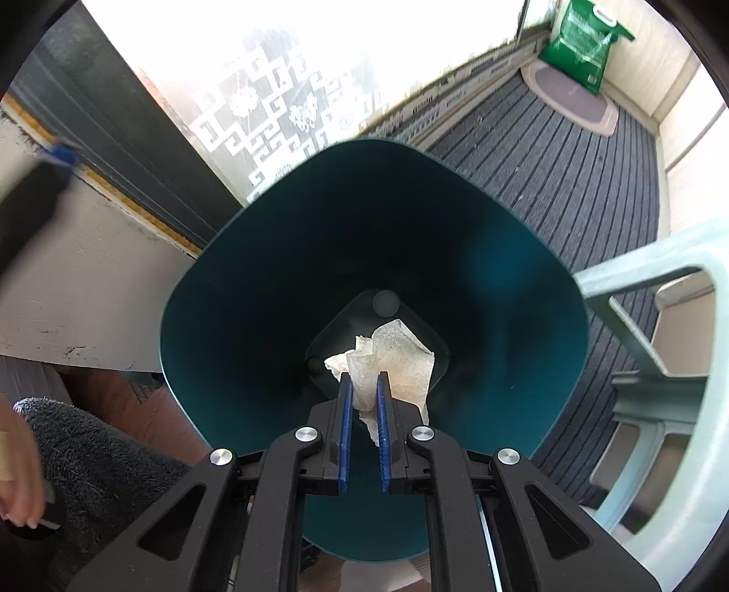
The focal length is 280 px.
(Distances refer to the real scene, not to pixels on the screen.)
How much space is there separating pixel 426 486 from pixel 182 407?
0.14 m

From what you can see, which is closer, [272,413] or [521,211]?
[272,413]

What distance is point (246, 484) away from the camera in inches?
2.50

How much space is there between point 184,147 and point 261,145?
0.09 metres

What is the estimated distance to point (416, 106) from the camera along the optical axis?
0.38 meters

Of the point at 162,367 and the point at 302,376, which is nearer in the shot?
the point at 162,367

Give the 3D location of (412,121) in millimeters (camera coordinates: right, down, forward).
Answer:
(81, -313, 391)

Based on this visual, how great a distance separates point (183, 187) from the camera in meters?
0.18

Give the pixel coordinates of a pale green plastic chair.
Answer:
(647, 283)

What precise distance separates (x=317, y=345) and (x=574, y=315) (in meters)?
0.34

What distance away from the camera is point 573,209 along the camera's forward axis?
0.44m

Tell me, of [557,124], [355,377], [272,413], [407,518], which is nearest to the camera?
[355,377]

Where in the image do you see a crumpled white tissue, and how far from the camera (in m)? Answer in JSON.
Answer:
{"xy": [401, 360], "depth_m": 0.137}

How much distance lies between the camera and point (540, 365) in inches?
6.39

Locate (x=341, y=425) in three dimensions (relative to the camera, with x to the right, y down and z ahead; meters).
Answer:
(-0.007, 0.039, 0.086)

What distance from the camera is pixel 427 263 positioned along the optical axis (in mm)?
279

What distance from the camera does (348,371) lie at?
12.2cm

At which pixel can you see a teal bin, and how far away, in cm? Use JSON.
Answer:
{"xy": [255, 283], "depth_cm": 21.6}

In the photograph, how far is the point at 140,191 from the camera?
0.14 m

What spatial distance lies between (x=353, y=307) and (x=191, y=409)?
306mm
